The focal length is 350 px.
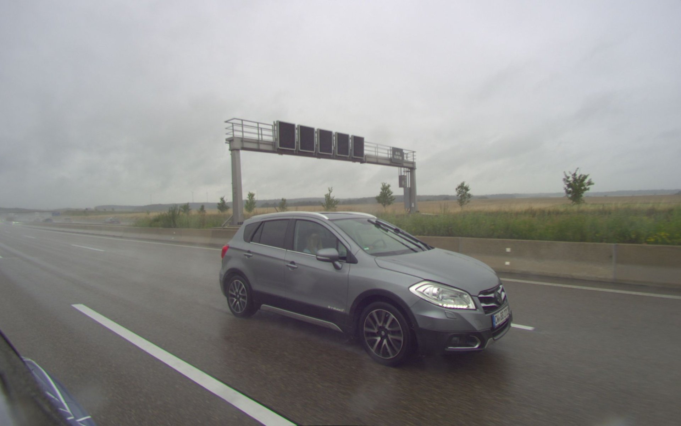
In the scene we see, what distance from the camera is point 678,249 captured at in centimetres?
724

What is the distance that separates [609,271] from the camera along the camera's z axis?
7.82m

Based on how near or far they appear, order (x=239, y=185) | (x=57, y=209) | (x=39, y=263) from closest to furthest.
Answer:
(x=57, y=209) < (x=39, y=263) < (x=239, y=185)

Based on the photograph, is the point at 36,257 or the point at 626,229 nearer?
the point at 626,229

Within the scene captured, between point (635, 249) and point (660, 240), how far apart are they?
0.60 meters

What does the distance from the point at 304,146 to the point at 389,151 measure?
10659 mm

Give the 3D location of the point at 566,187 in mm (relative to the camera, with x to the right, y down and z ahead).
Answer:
(20110, -2071, 30804)

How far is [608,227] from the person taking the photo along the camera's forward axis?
8.37m

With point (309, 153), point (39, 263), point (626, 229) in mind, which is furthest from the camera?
point (309, 153)

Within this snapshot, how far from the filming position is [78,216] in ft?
12.6

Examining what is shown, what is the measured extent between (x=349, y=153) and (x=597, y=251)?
1921cm

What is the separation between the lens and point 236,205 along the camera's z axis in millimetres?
19357

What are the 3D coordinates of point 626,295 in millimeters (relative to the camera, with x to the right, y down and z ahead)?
(6321, 1760, 7667)

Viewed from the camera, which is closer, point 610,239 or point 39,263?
point 610,239

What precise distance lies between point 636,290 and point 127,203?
8545mm

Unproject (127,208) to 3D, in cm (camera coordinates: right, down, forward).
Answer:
(-249, -4, 423)

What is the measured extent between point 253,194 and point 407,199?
36329 millimetres

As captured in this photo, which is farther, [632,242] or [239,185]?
[239,185]

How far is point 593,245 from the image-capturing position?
8.17 meters

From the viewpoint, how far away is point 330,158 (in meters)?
24.7

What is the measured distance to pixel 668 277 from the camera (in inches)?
281

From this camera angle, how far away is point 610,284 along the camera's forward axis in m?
7.69

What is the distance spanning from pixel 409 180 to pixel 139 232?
23.8 metres
